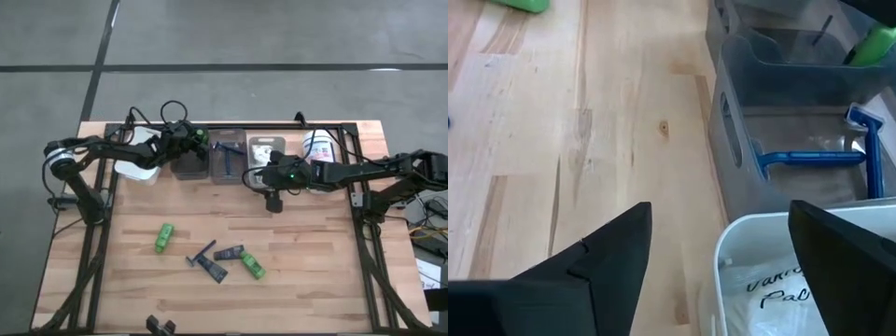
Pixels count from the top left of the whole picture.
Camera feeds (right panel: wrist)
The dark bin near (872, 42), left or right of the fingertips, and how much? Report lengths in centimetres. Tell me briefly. For the dark bin near (872, 42): 15.0 cm right.
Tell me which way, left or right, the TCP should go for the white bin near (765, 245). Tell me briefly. The white bin near (765, 245)? right.
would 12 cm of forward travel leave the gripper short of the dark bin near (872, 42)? Yep.
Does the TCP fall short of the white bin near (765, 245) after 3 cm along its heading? Yep.
